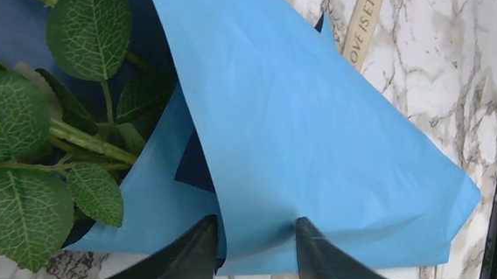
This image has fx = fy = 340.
In which lateral direction, left or right, does the big green leaf at (17,105) sit relative to the gripper?
left
How far must the end effector move forward until its tips are level with the big green leaf at (17,105)? [inches]
around 1.0 inches
